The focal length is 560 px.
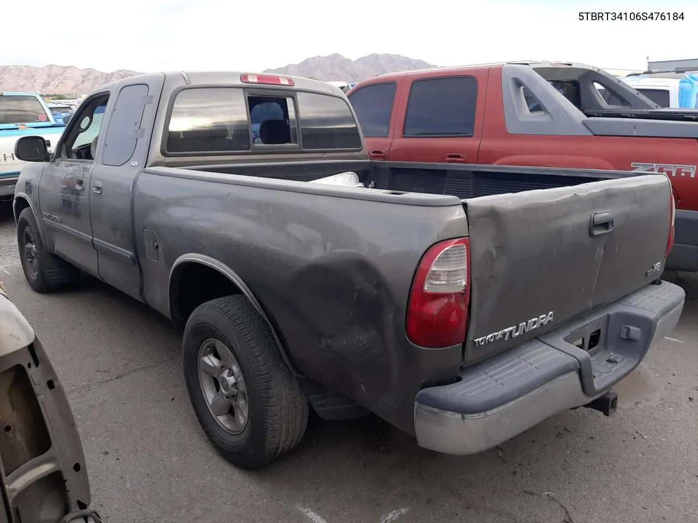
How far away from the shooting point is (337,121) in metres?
4.38

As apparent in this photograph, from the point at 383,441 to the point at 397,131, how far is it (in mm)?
3813

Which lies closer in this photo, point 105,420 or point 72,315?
point 105,420

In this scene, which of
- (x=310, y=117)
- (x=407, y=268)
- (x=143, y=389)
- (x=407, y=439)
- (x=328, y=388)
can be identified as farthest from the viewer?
(x=310, y=117)

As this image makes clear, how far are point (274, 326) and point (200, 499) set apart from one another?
87cm

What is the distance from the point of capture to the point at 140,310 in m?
4.74

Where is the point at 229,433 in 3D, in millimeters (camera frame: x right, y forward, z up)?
(-572, 2666, -825)

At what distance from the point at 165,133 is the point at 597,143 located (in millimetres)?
3296

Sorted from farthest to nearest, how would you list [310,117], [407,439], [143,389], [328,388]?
1. [310,117]
2. [143,389]
3. [407,439]
4. [328,388]

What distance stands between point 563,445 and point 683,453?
571 mm

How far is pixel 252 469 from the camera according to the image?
2631mm

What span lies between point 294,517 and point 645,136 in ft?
12.1

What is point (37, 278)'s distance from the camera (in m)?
5.02

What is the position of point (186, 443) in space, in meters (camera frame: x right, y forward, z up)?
(-0.84, 2.89, -0.94)

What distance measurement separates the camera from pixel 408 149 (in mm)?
5719

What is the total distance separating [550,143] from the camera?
475cm

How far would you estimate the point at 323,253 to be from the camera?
2.04 meters

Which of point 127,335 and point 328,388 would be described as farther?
point 127,335

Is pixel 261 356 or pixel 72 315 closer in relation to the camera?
pixel 261 356

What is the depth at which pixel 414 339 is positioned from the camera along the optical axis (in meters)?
1.84

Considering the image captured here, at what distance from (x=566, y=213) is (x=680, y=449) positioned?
1.55m

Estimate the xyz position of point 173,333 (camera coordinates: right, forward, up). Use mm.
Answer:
(-1339, 4246, -550)

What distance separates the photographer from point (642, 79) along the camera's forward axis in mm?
9516
